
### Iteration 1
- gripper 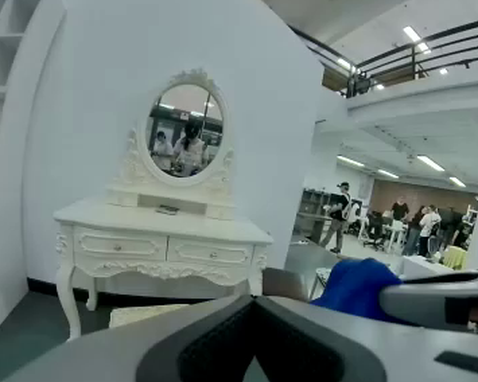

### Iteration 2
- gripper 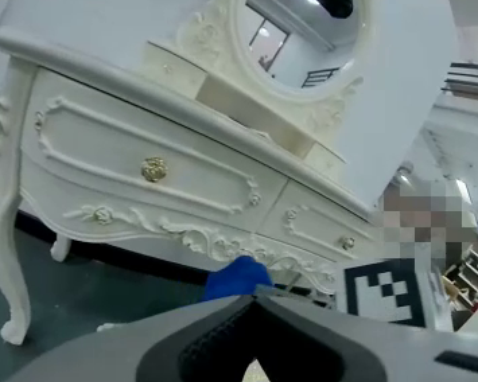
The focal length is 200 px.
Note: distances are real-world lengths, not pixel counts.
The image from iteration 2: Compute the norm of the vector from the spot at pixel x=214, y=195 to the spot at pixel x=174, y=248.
about 64.0 centimetres
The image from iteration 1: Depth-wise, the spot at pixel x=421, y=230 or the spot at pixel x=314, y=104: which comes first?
the spot at pixel x=314, y=104
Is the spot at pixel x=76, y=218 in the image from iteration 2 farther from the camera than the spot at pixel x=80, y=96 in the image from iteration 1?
no
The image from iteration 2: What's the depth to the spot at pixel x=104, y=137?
about 21.3 centimetres
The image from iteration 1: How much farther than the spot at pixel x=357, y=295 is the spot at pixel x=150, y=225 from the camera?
about 66.3 centimetres
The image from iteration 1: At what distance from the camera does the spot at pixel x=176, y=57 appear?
about 108.0 centimetres
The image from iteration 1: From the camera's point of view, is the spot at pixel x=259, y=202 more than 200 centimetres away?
no
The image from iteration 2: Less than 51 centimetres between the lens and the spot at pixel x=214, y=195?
yes
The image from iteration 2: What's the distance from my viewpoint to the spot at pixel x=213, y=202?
about 30.7 centimetres
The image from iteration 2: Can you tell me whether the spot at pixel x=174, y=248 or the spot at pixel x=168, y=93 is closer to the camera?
the spot at pixel x=168, y=93
